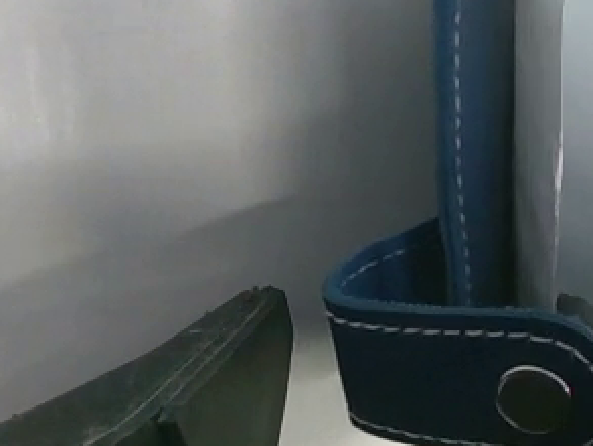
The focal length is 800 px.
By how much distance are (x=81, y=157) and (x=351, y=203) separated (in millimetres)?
56

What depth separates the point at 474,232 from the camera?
13.4cm

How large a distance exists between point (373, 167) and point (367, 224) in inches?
0.49

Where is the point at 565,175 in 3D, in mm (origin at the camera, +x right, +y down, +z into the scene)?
(44, -8, 127)

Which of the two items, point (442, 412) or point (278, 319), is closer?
point (442, 412)

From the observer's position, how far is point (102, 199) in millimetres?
135

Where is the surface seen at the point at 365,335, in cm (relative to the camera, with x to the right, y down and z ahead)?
(1.0, 1.6, 11.4)

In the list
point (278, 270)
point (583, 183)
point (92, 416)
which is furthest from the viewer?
point (278, 270)

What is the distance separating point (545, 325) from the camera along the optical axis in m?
0.099

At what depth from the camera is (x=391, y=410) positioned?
115mm

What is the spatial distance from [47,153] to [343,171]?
5.7 cm

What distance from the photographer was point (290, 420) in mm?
174

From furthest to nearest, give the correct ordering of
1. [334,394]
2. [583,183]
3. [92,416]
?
[334,394] → [583,183] → [92,416]

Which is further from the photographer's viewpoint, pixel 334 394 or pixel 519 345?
pixel 334 394

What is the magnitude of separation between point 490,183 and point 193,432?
0.068m

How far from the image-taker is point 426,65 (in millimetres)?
165

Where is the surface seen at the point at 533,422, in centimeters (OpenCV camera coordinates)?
(3.1, 2.7, 10.3)

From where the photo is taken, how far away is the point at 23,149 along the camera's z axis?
0.126 metres

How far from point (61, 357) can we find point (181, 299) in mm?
22

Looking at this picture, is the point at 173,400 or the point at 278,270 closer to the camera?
the point at 173,400

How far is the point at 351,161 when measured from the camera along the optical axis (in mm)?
161

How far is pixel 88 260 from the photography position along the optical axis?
0.137 meters
